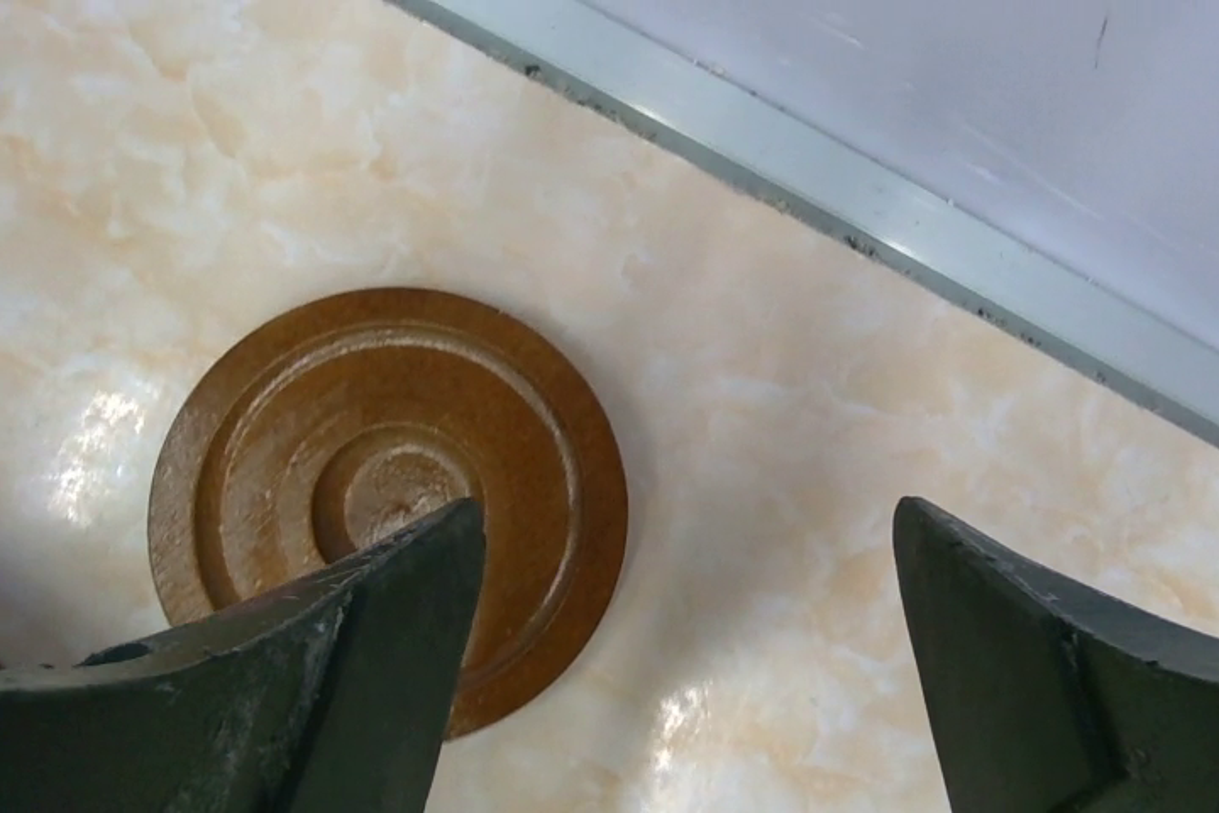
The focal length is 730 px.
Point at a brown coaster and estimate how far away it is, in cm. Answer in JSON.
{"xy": [391, 405], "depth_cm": 17.9}
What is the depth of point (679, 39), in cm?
19.3
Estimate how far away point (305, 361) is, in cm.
17.6
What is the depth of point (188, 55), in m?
0.182
